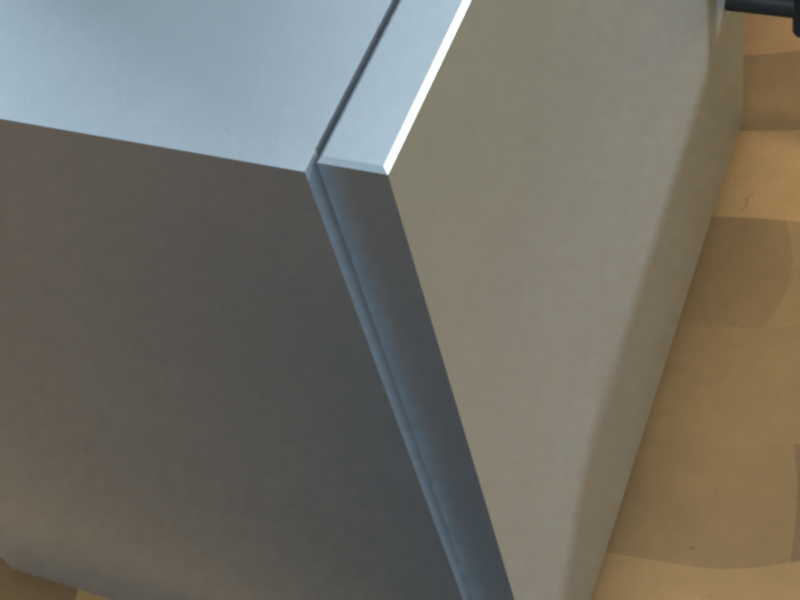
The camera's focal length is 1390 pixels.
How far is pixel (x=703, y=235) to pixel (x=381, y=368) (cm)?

30.6

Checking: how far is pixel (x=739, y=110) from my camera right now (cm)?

60.3

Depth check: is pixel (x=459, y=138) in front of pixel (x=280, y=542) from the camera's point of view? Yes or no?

Yes.

